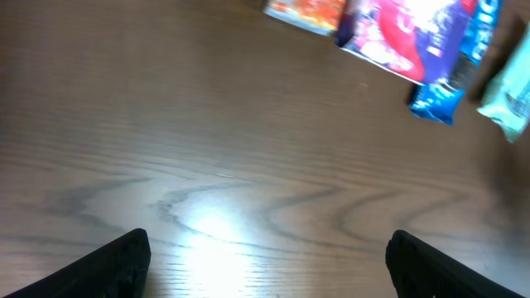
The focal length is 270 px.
How far across, left or right, is the blue oreo original pack seen at (439, 95) from the jaws, in centimeters? No need to be exact. Write numbers in words. -> Twenty centimetres to the right.
Give me the depth of the blue oreo original pack seen at (439, 95). Use centimeters. No need to be exact. Write numbers in words. -> Thirty-one centimetres.
